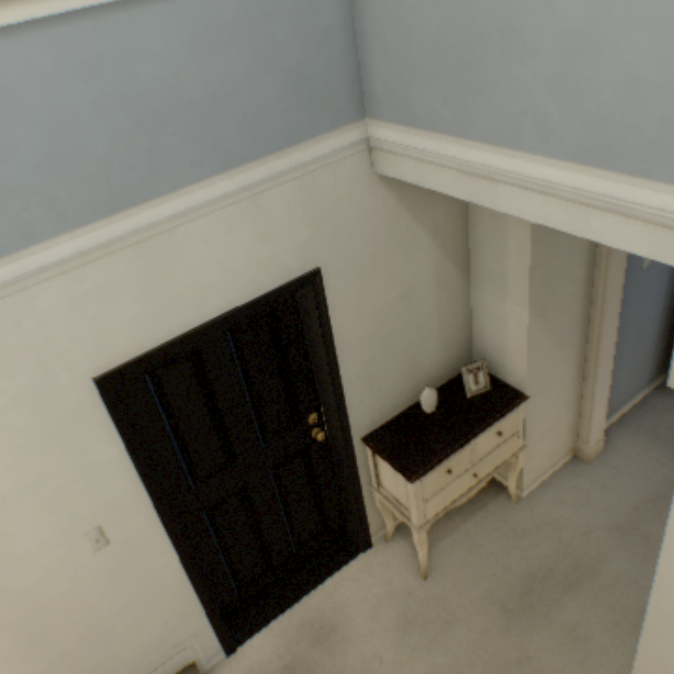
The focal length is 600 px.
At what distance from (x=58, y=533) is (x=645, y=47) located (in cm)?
277

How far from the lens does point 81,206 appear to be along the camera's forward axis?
208 centimetres

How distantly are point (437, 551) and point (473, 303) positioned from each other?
164cm

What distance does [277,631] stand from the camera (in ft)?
12.2

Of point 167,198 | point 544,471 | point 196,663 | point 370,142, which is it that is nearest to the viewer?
point 167,198

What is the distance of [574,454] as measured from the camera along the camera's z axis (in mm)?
4454

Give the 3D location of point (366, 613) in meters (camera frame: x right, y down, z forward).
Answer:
(0.18, 1.67, 3.73)

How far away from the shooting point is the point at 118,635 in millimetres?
3047

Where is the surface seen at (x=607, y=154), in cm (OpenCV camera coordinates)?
(82, -56, 180)

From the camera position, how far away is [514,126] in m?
2.03

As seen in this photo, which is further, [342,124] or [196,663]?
[196,663]

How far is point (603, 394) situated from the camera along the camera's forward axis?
161 inches

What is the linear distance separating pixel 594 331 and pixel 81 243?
3.01m

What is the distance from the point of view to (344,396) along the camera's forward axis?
10.8ft

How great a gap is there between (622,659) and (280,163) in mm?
3134

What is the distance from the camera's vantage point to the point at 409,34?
2.21 meters

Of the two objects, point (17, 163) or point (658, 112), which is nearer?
point (658, 112)

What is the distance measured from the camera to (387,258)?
309 cm

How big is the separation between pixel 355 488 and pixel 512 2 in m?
2.75

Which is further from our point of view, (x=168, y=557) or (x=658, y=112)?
(x=168, y=557)

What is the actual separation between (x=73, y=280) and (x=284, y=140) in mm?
1011

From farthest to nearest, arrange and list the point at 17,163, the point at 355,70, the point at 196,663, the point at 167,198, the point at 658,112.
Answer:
1. the point at 196,663
2. the point at 355,70
3. the point at 167,198
4. the point at 17,163
5. the point at 658,112

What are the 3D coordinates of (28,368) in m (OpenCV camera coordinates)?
(-1.15, 0.11, 2.21)
